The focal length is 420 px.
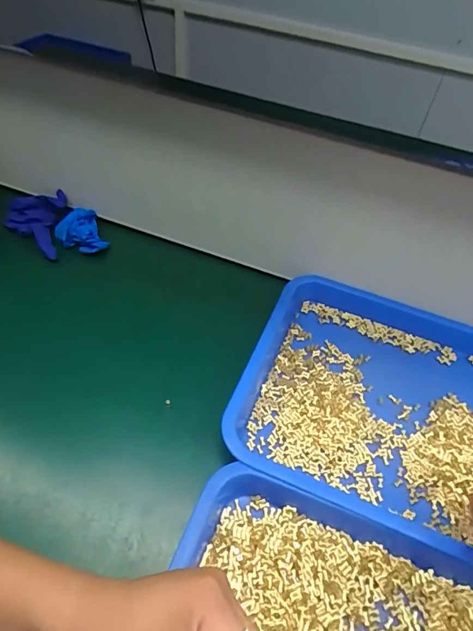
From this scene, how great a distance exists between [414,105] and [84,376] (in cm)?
158.1

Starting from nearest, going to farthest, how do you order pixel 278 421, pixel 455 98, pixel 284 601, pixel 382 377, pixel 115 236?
pixel 284 601, pixel 278 421, pixel 382 377, pixel 115 236, pixel 455 98

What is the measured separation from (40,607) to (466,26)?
6.641 ft

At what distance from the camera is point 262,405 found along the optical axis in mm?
484

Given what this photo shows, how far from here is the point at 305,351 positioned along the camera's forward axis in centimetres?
54.2

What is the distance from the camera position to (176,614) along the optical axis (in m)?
0.239

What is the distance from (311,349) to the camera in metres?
0.545

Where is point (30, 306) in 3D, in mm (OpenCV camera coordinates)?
(-354, -15, 721)

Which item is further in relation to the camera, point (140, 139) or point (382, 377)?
point (140, 139)

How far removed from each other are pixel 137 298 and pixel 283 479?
435mm

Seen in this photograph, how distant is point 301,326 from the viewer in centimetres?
57.3

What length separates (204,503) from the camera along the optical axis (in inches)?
15.35

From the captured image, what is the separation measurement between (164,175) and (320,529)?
71.5cm

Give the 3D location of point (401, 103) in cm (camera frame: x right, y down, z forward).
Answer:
(64.5, -82.9, 164.2)

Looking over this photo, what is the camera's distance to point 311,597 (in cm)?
36.3

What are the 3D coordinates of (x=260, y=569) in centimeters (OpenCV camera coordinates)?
(2.2, 22.7, 37.5)

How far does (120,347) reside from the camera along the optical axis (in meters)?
0.808

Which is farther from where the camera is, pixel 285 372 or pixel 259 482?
pixel 285 372

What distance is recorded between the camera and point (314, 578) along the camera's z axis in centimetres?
37.4

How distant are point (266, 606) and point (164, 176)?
0.769 meters

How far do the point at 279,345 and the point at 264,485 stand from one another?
0.187 m

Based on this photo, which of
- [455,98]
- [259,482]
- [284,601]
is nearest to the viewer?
[284,601]

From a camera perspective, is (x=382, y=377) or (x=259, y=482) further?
(x=382, y=377)
